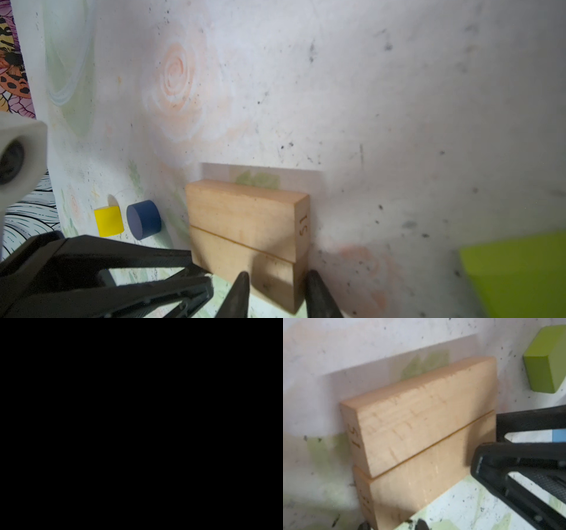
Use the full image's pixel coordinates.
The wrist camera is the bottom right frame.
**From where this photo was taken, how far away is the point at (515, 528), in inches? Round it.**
Roughly 8in.

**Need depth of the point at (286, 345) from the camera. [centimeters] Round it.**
I'd say 6cm.

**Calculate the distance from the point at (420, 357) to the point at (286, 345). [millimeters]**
Somewhere around 54mm.

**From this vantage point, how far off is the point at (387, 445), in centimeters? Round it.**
About 8cm from the camera.

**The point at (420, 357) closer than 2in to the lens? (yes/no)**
no

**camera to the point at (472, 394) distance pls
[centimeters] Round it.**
I'd estimate 10cm.

